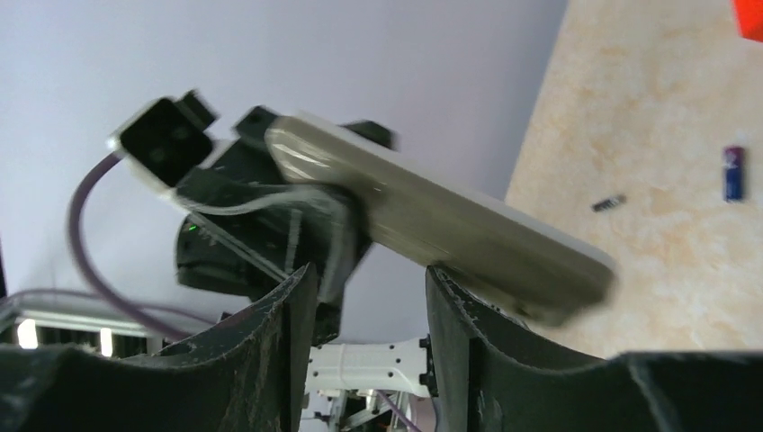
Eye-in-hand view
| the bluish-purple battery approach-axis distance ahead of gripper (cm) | 13.5 |
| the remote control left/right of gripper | right |
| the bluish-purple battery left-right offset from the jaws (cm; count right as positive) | +27.4 |
